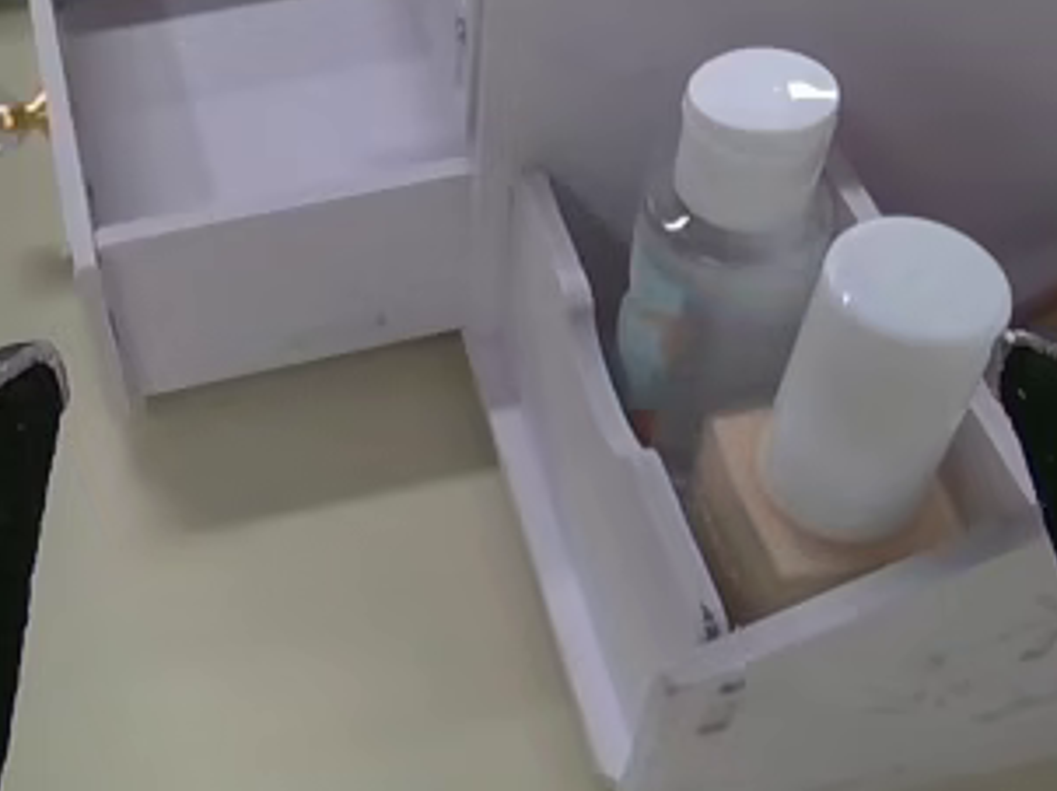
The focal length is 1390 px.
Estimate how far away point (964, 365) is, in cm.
17.2
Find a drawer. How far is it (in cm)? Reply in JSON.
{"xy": [257, 127], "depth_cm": 35.1}
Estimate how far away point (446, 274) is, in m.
0.298
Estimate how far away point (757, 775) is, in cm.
22.7
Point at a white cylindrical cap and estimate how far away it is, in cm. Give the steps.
Position in the image: (911, 302)
Endpoints: (797, 343), (960, 414)
Apparent span = sqrt((960 - 797)^2 + (414 - 343)^2) = 178 px
True span ≈ 2.3 cm
Depth = focal length * true span / apparent span = 1390 * 2.3 / 178 = 18.0 cm
